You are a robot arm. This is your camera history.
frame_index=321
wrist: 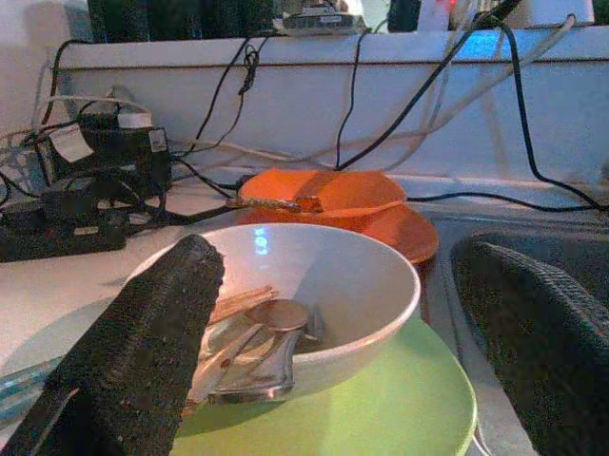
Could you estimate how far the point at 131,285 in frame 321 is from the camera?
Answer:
About 2.9 inches.
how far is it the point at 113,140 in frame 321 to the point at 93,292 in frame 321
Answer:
Close to 11.9 inches.
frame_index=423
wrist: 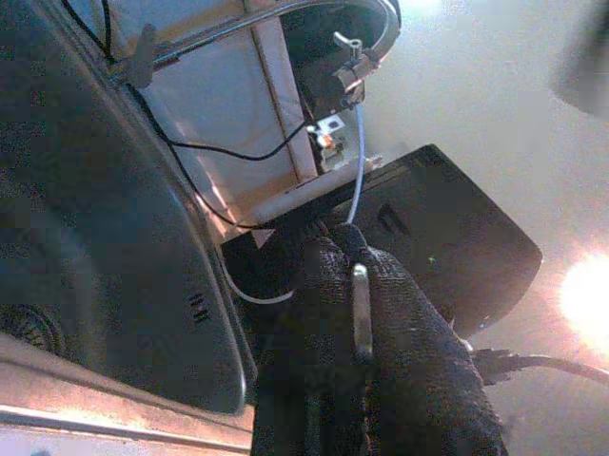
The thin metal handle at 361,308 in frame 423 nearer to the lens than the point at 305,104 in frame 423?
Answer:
Yes.
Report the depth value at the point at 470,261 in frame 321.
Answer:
Maybe 3.8 inches.
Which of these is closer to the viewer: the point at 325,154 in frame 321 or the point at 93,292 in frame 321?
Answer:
The closer one is the point at 93,292 in frame 321.
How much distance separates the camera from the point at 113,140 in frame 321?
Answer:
Around 22.3 inches.
